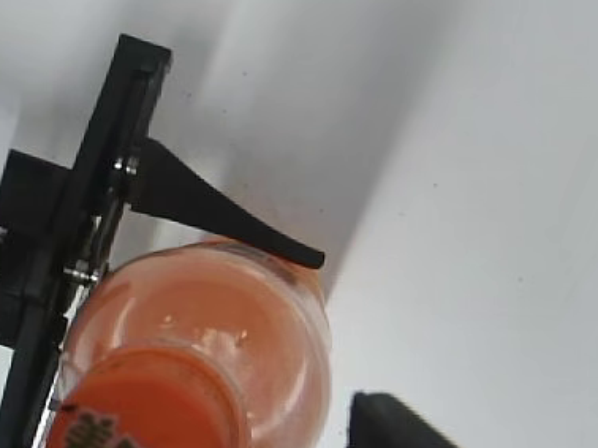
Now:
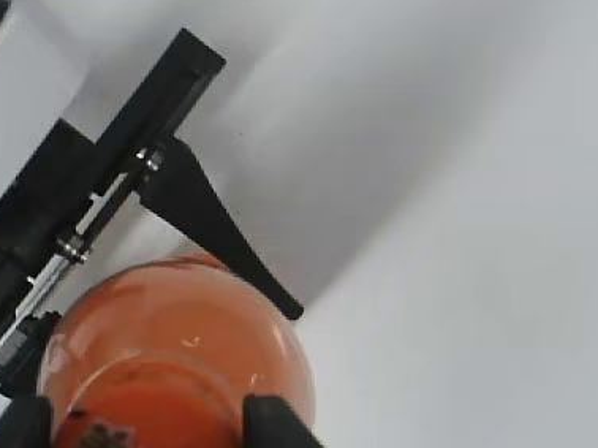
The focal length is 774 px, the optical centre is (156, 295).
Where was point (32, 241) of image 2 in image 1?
[39, 278]
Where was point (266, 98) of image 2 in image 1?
[239, 69]
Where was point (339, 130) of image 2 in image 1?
[318, 74]
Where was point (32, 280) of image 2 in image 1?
[66, 315]
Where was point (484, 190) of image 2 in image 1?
[482, 82]
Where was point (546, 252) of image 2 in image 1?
[566, 122]
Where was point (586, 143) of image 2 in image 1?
[570, 0]
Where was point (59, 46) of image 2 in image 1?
out of view
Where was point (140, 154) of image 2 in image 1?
[117, 164]
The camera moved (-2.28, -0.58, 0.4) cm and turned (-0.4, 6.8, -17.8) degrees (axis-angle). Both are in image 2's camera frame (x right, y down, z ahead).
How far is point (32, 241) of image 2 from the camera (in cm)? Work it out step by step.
Match in image 1: (39, 278)
Lens distortion: small
Without the rotation = (39, 278) rotated by (0.4, -6.8, 17.8) degrees = (-44, 222)
Parallax in x = -44 - 32 = -76 px
Pixels from centre = -44 - 156 = -200 px
Depth = (focal length * move right - pixels from centre * move ahead) / parallax = (774 * (-2.28) - (-200) * 0.4) / (-76) = (-1764.72 - (-80)) / (-76) = -1684.72 / (-76) = 22.2 cm
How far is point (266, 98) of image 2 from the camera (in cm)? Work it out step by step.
Match in image 1: (239, 69)
Lens distortion: small
Without the rotation = (239, 69) rotated by (0.4, -6.8, 17.8) degrees = (214, 88)
Parallax in x = 214 - 266 = -52 px
Pixels from centre = 214 - 156 = 58 px
Depth = (focal length * move right - pixels from centre * move ahead) / parallax = (774 * (-2.28) - 58 * 0.4) / (-52) = (-1764.72 - 23.2) / (-52) = -1787.92 / (-52) = 34.4 cm
